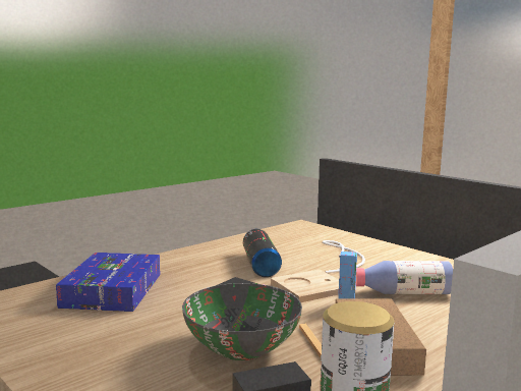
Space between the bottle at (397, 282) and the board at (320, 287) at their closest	0.6 cm
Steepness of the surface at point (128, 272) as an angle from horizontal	0 degrees
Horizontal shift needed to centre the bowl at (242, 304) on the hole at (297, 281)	22.5 cm
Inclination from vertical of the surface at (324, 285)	88 degrees
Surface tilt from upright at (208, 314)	38 degrees
